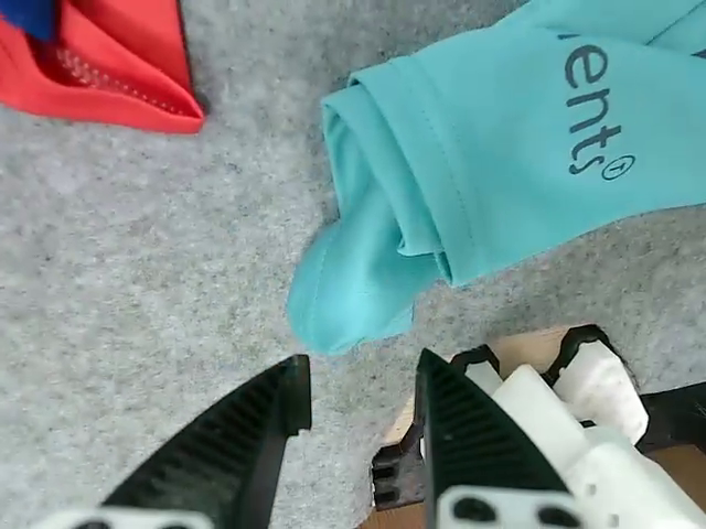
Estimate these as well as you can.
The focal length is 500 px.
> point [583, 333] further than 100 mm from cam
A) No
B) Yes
B) Yes
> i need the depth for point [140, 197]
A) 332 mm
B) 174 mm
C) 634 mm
B) 174 mm
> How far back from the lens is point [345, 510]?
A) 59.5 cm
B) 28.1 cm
B) 28.1 cm
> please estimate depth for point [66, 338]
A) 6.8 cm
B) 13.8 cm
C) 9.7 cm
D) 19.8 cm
D) 19.8 cm
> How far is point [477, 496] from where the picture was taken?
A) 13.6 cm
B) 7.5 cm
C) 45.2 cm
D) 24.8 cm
B) 7.5 cm
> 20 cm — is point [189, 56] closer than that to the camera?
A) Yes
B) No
A) Yes
